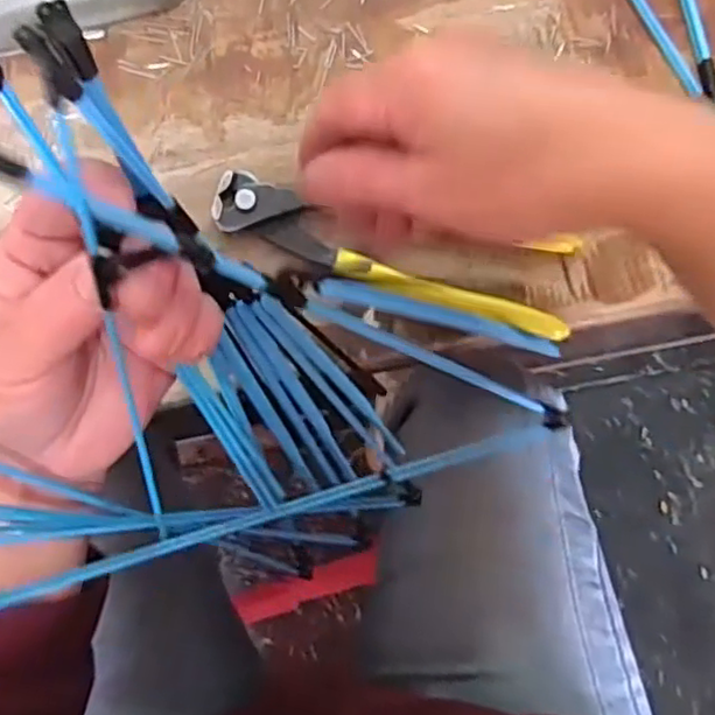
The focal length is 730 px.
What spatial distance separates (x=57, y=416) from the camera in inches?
9.36

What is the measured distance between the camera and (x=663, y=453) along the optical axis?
114.9cm

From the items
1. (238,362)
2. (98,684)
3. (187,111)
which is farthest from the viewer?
(98,684)

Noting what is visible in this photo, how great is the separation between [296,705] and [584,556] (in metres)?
0.19

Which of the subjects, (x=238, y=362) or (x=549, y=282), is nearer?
(x=238, y=362)

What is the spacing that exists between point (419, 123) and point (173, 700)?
1.187 feet

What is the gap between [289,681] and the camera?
0.45 metres

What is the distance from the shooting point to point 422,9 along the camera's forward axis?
357 millimetres

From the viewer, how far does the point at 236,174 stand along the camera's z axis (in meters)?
0.33

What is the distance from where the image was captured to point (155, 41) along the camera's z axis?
0.34 metres

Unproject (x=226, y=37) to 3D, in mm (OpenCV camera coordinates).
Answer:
(-67, -162, 346)

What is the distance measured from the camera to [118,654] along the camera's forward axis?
0.43m

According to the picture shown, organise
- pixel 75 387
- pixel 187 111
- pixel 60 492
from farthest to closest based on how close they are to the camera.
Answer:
pixel 187 111 > pixel 60 492 > pixel 75 387

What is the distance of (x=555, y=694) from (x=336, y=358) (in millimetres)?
248

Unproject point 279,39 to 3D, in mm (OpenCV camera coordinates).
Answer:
(-40, -161, 349)

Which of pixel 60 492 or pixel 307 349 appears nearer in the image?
pixel 60 492

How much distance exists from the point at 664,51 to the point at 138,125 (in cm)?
26.2

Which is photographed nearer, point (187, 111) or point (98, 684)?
point (187, 111)

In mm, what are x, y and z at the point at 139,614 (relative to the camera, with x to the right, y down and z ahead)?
(-129, 145, 434)

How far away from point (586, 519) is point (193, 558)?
24.3 cm

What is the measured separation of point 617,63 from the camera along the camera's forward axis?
36.4 centimetres

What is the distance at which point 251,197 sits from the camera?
0.32m

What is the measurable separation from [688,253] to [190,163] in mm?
220
